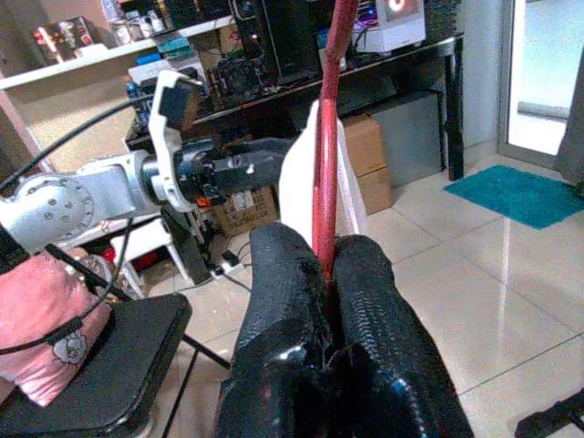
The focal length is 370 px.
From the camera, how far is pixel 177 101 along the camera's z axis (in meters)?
0.305

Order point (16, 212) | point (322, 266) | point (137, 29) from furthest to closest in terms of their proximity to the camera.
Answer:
point (137, 29)
point (16, 212)
point (322, 266)

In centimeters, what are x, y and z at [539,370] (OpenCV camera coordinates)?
(60.9, 38.2, 91.1)

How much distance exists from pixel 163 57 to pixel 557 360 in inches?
72.71

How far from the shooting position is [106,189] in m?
0.329

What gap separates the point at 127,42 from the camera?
1754mm

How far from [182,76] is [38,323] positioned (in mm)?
756

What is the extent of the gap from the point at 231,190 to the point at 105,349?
2.588 feet

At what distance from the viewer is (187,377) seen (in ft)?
3.379

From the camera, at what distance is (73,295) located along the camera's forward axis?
0.879m

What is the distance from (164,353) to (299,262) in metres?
0.887

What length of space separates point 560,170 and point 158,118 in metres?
1.512

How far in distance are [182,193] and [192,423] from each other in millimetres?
979

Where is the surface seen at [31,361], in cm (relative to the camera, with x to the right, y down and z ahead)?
(-56.0, 31.4, 78.8)

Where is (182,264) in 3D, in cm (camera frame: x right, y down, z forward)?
(-50.3, 22.2, 166.6)

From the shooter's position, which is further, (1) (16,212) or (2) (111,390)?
(2) (111,390)

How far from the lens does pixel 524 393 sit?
0.875 m

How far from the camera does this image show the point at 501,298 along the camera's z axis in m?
1.107

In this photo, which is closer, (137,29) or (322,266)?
(322,266)

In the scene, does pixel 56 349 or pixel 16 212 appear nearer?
pixel 16 212

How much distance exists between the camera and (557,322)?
0.997m

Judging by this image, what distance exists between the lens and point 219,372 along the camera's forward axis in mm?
1191

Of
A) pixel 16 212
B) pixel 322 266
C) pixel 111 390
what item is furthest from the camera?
pixel 111 390
